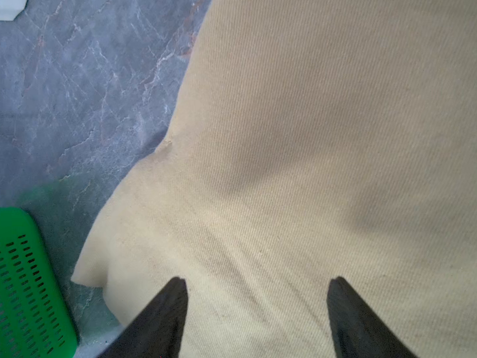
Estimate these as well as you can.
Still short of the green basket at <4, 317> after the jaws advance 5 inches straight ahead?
no
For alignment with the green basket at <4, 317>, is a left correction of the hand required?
yes
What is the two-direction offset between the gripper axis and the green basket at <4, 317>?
10.1 inches left / 5.6 inches down
